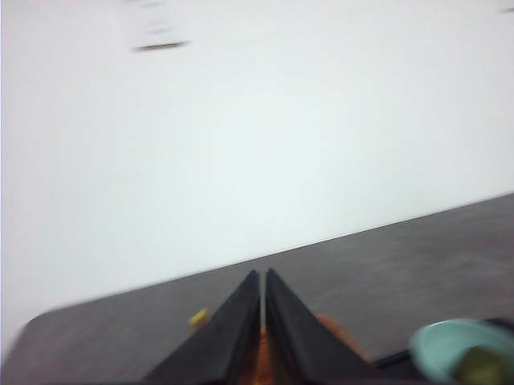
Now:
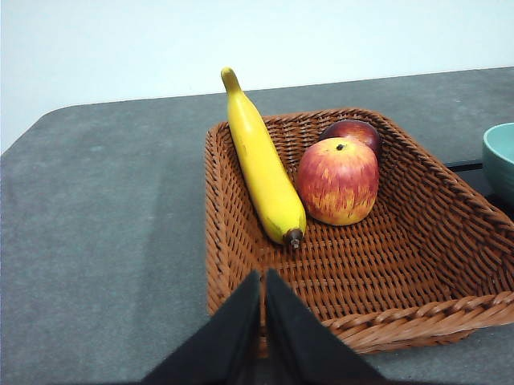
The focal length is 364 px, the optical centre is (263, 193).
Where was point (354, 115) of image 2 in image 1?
hidden
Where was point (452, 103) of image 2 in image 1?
[387, 270]
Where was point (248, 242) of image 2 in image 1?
out of view
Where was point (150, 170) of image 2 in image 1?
out of view
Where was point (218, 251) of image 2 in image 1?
out of view
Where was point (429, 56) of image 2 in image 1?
[361, 219]
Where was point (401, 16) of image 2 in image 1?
[331, 195]
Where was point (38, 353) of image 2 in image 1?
out of view
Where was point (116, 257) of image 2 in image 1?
out of view
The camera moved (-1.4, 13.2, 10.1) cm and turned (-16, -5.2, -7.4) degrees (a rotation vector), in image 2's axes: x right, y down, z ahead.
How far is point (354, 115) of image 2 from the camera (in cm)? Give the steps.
Same point in image 1: hidden, so can't triangulate
Depth by eye ≈ 41.6 cm
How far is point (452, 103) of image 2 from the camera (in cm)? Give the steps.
Same point in image 1: (387, 270)
Lens distortion: small
With the camera's turn undone = (387, 270) rotated by (16, 5.2, 7.4) degrees = (417, 186)
Shift in y = 186 − 103 = 83 px
Pixels from centre = 186 − 193 = -7 px
Depth = (focal length × move down − pixels from centre × move ahead) / shift = (364 × 13.2 − (-7) × 10.1) / 83 = (4804.8 − (-70.7)) / 83 = 4875.5 / 83 = 58.7 cm
